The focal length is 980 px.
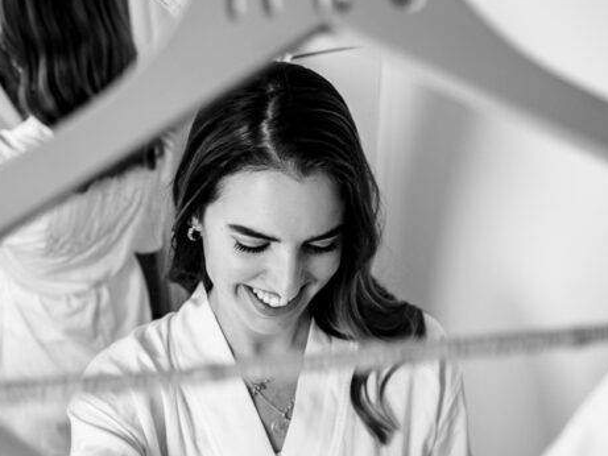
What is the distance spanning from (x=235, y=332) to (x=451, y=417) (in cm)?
23

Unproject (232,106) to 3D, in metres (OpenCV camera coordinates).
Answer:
(-0.07, -0.11, 0.93)

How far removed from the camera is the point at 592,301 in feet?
3.55

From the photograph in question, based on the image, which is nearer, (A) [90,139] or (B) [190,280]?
(A) [90,139]

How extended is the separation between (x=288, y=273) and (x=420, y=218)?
0.48 meters

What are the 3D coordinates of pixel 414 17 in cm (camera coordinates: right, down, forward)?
(5, -9, 43)

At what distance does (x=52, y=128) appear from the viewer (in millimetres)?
979

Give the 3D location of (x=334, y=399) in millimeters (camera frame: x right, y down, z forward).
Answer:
(29, 167, 951)

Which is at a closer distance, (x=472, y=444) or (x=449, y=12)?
(x=449, y=12)

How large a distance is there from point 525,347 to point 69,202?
642 mm

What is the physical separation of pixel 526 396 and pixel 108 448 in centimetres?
60

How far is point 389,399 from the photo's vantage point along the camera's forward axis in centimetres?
97

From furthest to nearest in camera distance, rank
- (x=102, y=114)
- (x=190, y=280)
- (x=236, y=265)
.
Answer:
(x=190, y=280), (x=236, y=265), (x=102, y=114)

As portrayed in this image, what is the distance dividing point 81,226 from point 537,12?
53 centimetres

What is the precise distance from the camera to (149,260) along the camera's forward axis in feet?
3.59

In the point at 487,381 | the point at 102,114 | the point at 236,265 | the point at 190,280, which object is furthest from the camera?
the point at 487,381

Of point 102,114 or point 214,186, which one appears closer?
point 102,114

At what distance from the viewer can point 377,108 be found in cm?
128

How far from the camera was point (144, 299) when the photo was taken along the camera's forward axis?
111 cm

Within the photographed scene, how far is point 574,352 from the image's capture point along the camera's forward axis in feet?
3.74

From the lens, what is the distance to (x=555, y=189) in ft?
3.61

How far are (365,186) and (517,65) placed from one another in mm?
513

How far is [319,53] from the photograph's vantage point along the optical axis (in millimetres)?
1171
